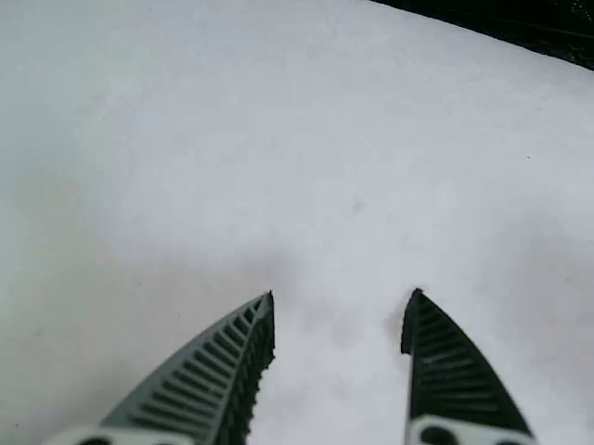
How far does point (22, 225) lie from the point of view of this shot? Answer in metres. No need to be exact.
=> 0.20 metres
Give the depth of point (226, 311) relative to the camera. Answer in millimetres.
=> 184 millimetres
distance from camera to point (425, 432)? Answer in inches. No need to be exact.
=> 3 inches
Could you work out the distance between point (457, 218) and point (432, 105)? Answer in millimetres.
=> 79 millimetres
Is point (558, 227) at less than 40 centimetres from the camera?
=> yes
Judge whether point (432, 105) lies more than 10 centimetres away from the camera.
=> yes
